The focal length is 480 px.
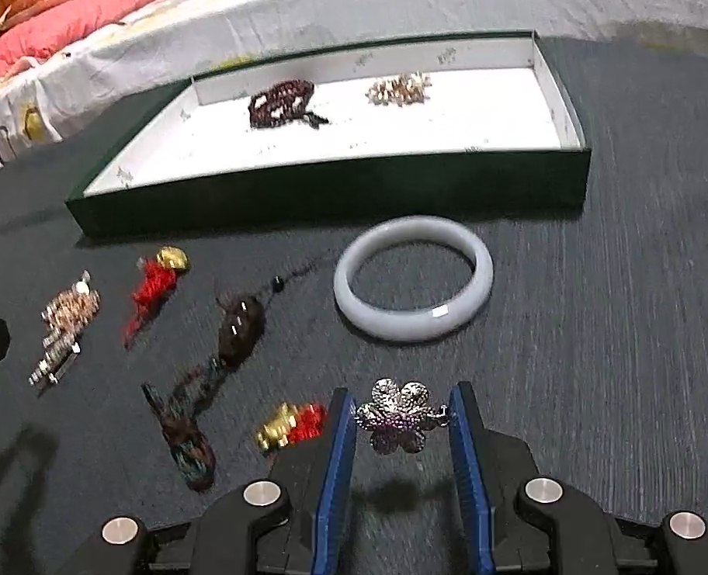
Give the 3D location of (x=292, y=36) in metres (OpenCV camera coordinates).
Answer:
(-0.089, -0.332, 0.567)

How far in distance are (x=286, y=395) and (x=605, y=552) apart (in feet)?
0.451

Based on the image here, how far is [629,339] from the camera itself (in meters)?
0.159

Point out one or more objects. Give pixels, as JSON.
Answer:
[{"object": "white bangle", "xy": [414, 290]}]

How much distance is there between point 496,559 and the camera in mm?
62

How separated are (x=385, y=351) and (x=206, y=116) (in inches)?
12.89

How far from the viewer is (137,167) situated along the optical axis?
1.156 feet

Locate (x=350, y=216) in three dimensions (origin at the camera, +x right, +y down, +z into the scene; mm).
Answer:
(-2, -37, 248)

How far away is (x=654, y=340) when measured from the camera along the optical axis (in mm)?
155

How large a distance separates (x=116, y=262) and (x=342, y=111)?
0.196 meters

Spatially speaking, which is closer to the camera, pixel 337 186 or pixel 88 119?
pixel 337 186

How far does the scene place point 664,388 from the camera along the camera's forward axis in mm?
141

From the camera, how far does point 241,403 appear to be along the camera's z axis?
0.180 m

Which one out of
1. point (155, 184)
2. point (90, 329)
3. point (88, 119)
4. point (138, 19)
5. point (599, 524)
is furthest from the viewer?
point (138, 19)

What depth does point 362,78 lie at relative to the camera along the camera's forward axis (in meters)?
0.388

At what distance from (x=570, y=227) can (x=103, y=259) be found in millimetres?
274

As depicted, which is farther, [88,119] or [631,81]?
[88,119]

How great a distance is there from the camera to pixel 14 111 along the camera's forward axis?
2.619 feet
